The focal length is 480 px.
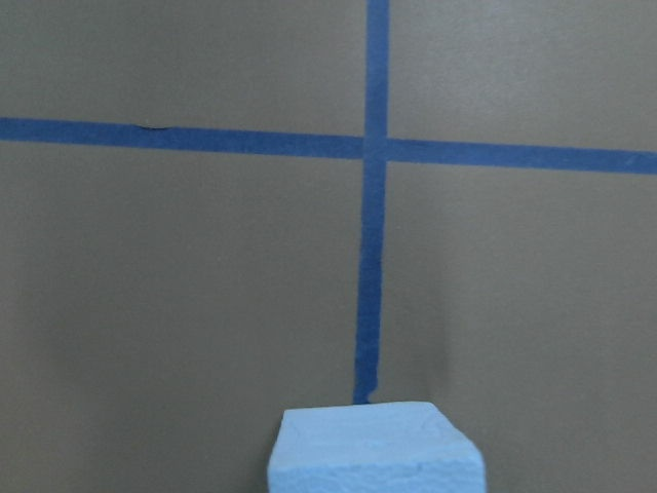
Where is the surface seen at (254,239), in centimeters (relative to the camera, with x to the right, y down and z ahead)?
(-3.0, -0.3, 19.8)

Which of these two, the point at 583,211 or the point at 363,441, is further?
the point at 583,211

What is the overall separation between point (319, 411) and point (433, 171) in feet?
0.356

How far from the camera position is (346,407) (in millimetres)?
190

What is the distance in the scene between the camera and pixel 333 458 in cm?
13.1

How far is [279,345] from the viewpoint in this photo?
19.4 centimetres

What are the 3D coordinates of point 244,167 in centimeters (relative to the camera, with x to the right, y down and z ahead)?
(-3.5, -3.3, 20.1)

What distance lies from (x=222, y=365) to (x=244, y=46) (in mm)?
135

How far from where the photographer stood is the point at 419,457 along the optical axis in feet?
0.424

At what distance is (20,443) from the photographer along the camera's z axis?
19.0cm

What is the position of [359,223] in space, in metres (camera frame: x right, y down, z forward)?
(0.014, -0.009, 0.199)

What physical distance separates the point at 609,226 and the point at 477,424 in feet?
0.326

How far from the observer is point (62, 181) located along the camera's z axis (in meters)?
0.200

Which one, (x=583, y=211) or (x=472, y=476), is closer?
(x=472, y=476)

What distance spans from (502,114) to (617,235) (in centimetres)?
7.0

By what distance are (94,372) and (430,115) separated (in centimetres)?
17.5

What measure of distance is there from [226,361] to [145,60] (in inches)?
5.22

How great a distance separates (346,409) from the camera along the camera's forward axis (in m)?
0.186

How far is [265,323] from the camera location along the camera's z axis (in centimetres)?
19.5

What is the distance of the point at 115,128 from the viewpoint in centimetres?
20.2

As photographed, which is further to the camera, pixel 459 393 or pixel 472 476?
pixel 459 393
